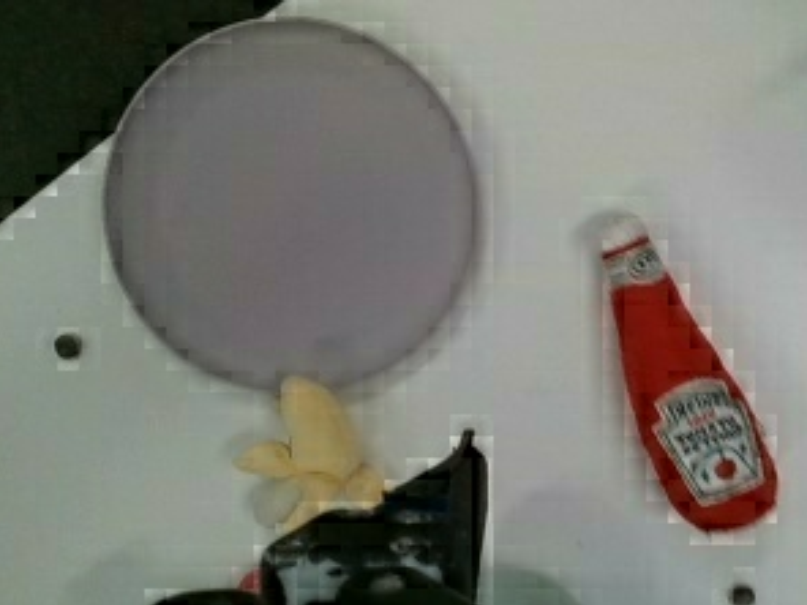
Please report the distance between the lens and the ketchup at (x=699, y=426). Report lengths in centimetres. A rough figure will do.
The distance between the lens and the ketchup at (x=699, y=426) is 52 centimetres.
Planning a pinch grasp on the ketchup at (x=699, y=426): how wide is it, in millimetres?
The breadth of the ketchup at (x=699, y=426) is about 59 millimetres.
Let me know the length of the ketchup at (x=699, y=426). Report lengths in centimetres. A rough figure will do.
Along its longest axis, the ketchup at (x=699, y=426) measures 20 centimetres.
